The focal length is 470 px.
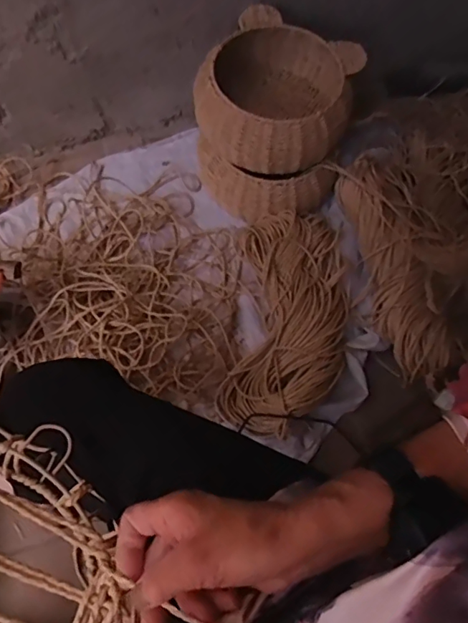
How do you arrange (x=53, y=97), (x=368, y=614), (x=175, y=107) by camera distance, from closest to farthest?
(x=368, y=614) → (x=53, y=97) → (x=175, y=107)

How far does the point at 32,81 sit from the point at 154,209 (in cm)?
35.6

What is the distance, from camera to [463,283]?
85.8 centimetres

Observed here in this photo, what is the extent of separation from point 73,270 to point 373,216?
2.046ft

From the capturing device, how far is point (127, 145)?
1232mm

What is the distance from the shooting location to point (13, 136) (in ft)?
3.605

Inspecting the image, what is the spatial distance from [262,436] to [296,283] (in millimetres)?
319

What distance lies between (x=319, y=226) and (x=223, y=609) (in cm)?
85.6

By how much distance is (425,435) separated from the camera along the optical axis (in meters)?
0.344

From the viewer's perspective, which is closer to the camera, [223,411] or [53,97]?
[223,411]

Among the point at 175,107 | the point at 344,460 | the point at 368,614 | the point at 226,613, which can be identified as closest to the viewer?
the point at 368,614

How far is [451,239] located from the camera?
0.927 meters

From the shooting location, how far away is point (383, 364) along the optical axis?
3.133 feet

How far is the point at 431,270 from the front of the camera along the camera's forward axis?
2.942 feet

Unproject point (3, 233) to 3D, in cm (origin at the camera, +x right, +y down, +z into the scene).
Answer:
(-50.2, -17.1, 103.2)

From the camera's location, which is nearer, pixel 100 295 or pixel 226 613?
pixel 226 613

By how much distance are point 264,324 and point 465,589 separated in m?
0.767

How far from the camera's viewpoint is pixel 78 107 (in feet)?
3.589

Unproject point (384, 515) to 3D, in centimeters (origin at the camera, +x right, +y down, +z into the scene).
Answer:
(9.5, 12.9, 29.8)

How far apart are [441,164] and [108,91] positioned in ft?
2.570

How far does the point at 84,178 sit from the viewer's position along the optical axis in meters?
1.119

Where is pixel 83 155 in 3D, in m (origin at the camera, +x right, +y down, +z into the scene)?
(-0.381, -0.395, 1.203)

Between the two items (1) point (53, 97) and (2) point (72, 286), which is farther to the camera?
(1) point (53, 97)
